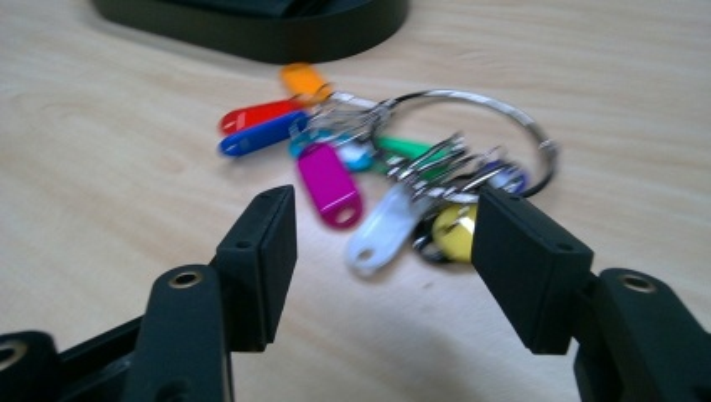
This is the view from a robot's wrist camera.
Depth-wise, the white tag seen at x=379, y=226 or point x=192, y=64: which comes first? The white tag seen at x=379, y=226
